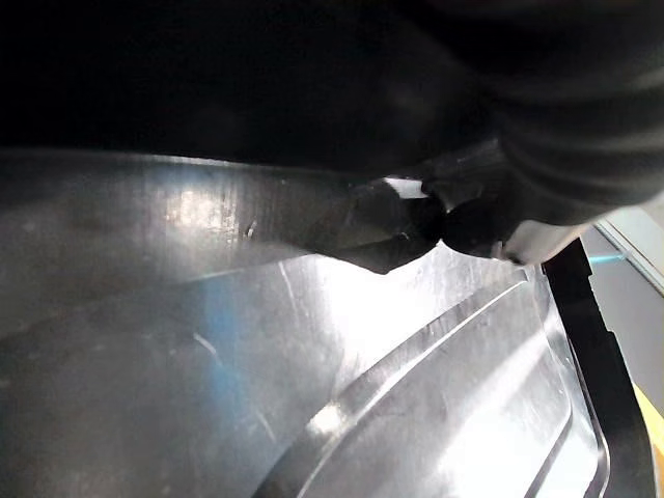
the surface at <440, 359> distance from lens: 14.1 cm
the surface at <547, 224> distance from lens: 8.3 cm
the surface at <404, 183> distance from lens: 11.6 cm
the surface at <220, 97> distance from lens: 6.4 cm
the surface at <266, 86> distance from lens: 6.4 cm
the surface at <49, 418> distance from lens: 6.1 cm
